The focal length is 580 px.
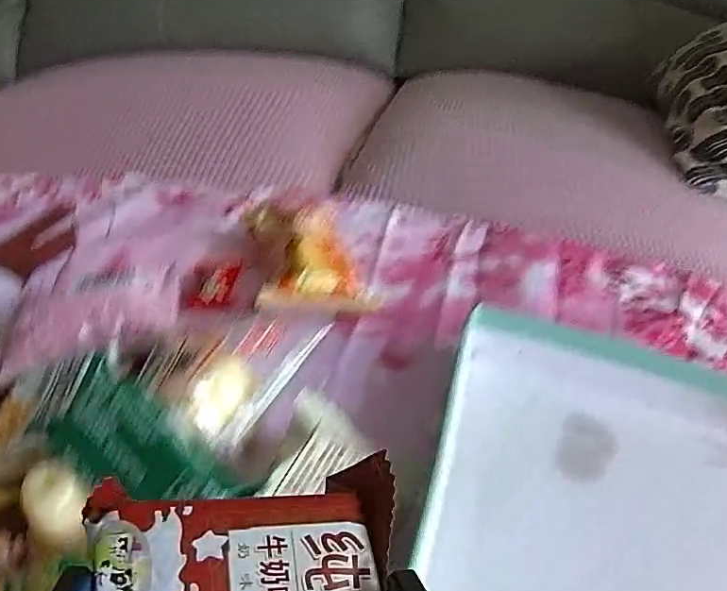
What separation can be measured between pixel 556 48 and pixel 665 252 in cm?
55.9

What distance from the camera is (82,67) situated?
0.904 m

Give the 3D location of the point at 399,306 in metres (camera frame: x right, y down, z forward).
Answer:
(0.021, 0.006, 0.335)

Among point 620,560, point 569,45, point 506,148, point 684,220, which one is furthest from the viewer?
point 569,45

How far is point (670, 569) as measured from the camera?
0.674 feet

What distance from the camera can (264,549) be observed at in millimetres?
103

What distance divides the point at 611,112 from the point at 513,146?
268 mm

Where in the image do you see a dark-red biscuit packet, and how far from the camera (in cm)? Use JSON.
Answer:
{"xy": [242, 589], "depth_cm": 9.6}

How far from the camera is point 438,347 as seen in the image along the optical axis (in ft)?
1.011

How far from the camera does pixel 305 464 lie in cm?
20.4

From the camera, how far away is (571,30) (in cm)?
85.2

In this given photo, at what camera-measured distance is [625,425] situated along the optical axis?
27.2 cm

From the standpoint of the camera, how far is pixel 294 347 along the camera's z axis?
0.245m

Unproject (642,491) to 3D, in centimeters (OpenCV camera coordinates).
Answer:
(13.4, 8.1, 23.9)

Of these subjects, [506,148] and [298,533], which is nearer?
[298,533]

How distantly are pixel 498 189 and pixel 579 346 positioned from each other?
0.242 metres

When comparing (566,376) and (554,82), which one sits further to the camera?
(554,82)

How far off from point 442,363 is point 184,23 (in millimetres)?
888
